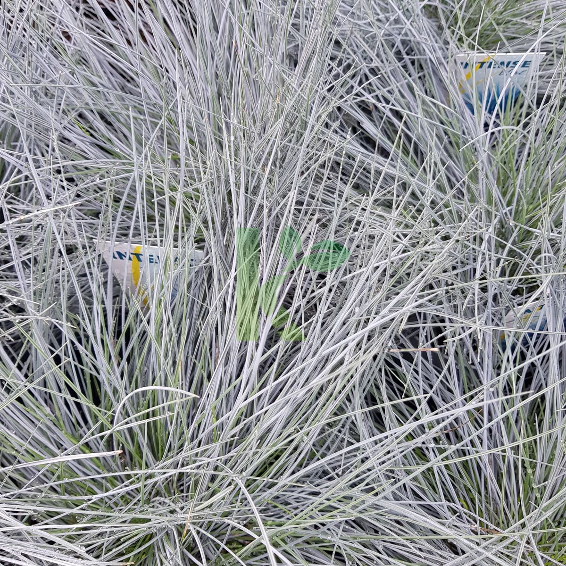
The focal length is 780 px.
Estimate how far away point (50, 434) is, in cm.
47.0
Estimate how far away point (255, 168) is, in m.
0.514
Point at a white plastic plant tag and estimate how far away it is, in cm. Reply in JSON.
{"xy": [141, 265], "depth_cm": 51.5}
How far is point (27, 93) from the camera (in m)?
0.534
